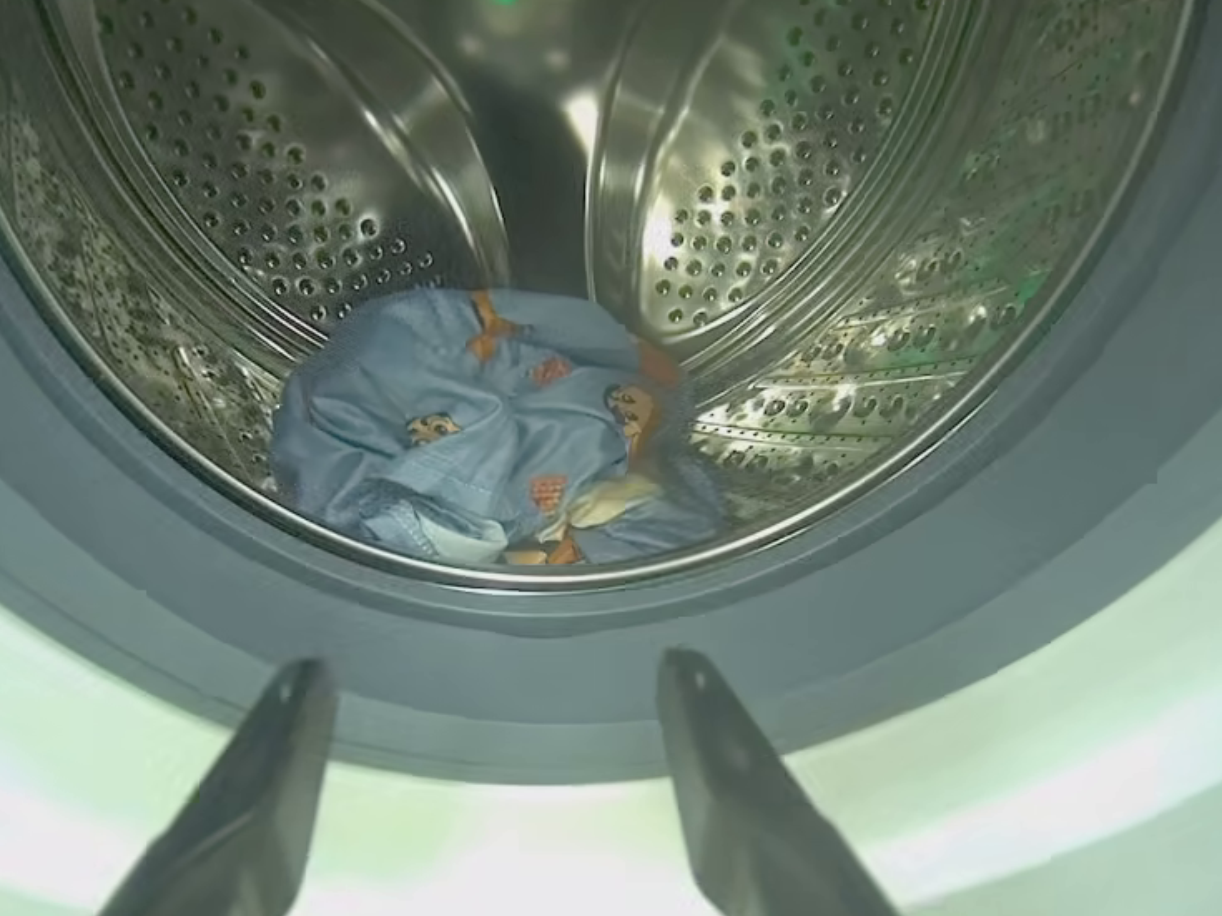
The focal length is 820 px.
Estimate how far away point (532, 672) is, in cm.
23.9
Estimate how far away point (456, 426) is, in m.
0.312
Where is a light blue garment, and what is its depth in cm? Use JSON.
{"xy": [448, 428], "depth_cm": 31.2}
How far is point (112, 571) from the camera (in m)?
0.177
